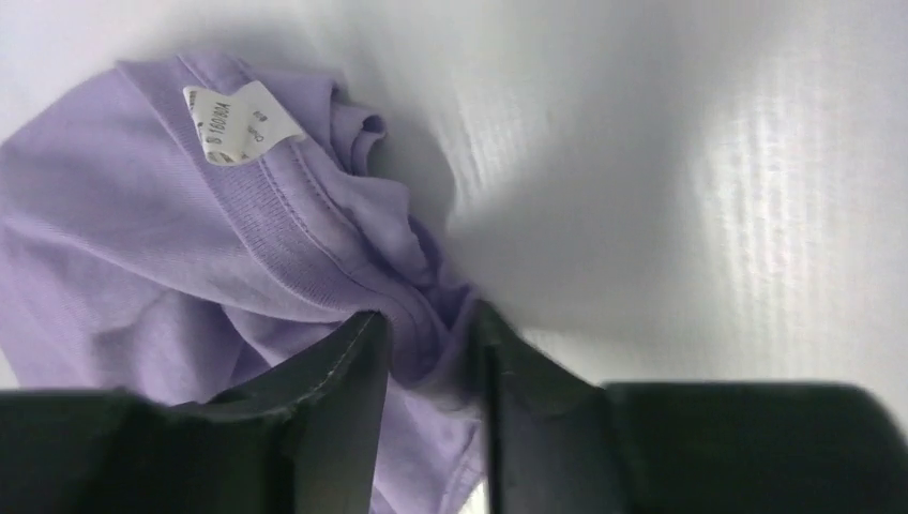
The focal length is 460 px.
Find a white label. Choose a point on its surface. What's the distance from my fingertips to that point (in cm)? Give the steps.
Where the fingertips would meet: at (430, 310), depth ~ 14.9 cm
White label: at (239, 122), depth ~ 12.5 cm
Forward = object depth - fingertip depth = 12.5 - 14.9 = -2.4 cm
Right of the fingertips ~ -5.2 cm
Down from the fingertips ~ -5.4 cm
Distance = sqrt(forward**2 + right**2 + down**2) = sqrt((-2.4)**2 + (-5.2)**2 + (-5.4)**2) = 7.9 cm
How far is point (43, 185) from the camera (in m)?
0.15
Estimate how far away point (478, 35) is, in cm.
11.9
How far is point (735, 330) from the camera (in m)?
0.12
